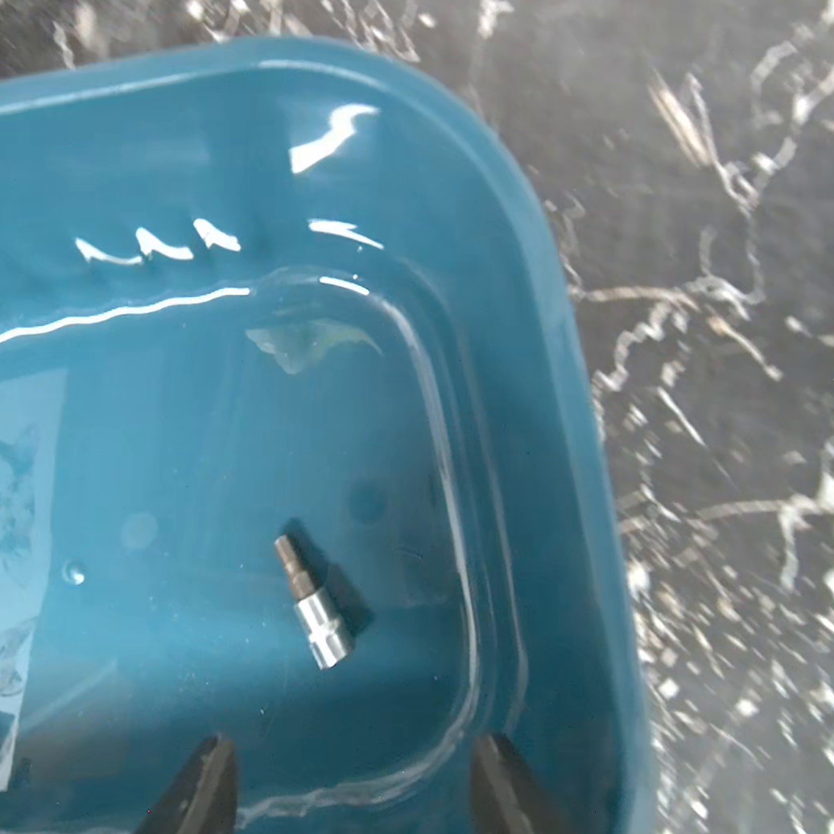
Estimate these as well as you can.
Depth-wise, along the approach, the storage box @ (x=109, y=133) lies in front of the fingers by 7 cm.
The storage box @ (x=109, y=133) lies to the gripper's left.
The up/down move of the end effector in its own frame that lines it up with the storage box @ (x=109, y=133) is 9 cm up.
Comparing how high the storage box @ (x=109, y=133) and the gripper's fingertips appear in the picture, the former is higher.
